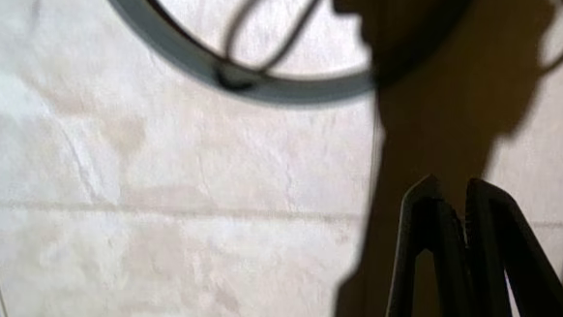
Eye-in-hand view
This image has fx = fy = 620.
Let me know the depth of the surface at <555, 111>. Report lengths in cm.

45.6 cm

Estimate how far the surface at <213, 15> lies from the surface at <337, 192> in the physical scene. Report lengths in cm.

15.9 cm

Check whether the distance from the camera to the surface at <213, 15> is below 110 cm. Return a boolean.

true

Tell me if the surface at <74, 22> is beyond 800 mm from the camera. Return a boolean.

false

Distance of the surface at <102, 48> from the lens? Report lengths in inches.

18.8 in

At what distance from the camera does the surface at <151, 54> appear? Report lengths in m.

0.475 m

